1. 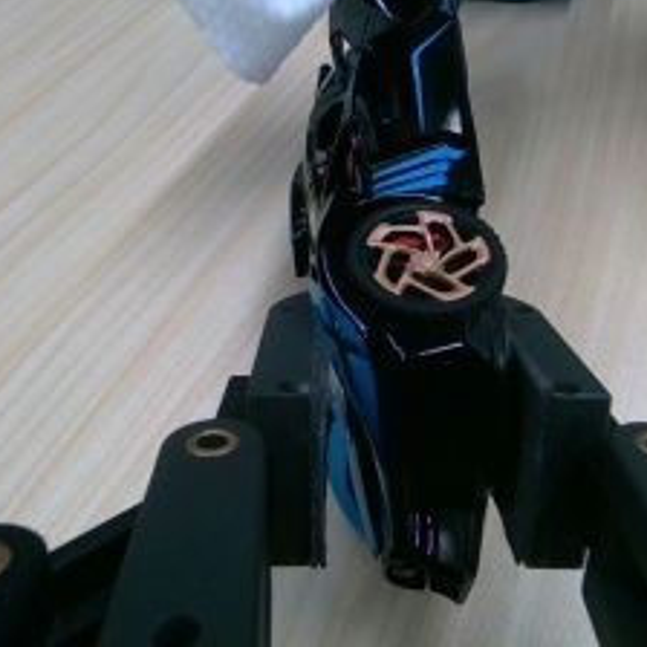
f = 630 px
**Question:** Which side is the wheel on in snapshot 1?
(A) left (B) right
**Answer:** B

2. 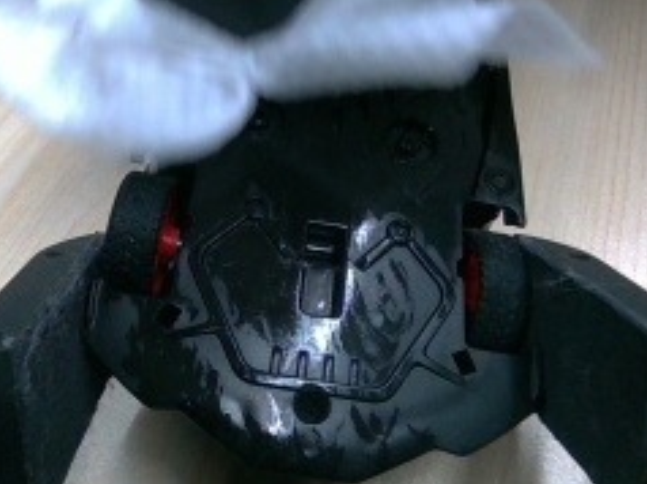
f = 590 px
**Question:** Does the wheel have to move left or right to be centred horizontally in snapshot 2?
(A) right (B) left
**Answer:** A

